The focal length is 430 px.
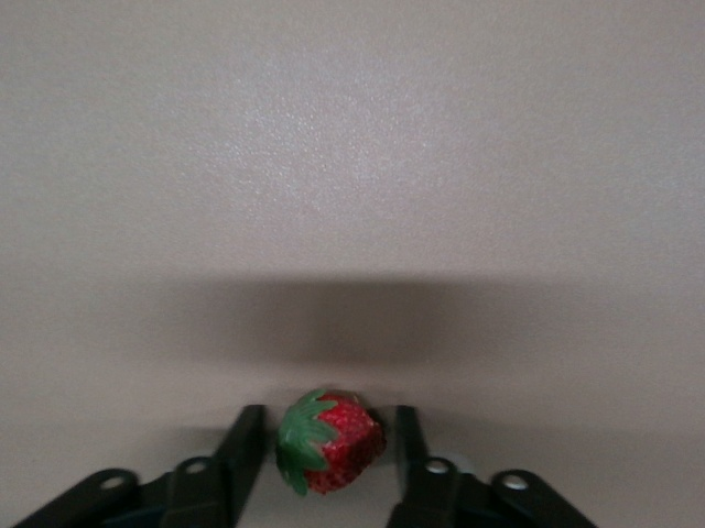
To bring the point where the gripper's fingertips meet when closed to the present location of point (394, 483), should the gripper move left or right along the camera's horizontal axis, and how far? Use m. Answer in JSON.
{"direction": "right", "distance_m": 0.024}

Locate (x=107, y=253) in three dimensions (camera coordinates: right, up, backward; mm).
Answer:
(-84, 5, -143)

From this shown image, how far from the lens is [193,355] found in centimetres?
14.6

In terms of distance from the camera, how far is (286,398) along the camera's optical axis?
0.484ft

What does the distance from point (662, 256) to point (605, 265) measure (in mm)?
20

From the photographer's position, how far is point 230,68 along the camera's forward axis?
0.451 feet

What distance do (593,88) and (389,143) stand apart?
6.9 cm

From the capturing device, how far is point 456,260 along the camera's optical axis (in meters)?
0.14

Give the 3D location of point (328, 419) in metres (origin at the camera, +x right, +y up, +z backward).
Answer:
(-0.008, -0.046, -0.129)

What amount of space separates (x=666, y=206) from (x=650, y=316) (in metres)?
0.04

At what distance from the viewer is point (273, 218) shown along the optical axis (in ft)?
0.47

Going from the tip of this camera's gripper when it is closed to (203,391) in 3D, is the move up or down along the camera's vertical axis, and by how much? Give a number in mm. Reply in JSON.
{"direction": "up", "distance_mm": 20}

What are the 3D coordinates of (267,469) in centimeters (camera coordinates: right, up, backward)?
(-3.1, -7.1, -15.0)

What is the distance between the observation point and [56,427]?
14.9 cm

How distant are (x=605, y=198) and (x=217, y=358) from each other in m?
0.14

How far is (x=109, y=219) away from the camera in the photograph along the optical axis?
0.14 m

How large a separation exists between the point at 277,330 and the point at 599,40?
0.466ft

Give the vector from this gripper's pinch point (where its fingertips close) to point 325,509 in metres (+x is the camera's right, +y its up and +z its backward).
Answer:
(-0.001, -0.024, 0.013)

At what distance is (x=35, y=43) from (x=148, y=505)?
146 millimetres

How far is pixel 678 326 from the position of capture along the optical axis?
0.474 feet

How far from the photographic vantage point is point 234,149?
0.14 m

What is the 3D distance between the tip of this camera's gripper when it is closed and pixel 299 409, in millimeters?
36
